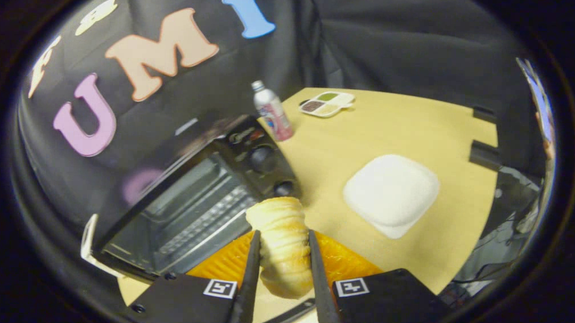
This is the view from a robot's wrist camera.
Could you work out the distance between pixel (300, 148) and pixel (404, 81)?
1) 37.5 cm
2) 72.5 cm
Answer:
2
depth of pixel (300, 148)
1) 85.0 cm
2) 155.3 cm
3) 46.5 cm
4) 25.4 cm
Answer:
3
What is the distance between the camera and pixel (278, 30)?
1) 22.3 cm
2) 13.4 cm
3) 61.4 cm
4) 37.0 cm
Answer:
3
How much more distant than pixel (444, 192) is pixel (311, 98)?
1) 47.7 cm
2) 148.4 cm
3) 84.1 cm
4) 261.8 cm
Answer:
1
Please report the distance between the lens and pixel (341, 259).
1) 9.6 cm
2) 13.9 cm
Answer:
1
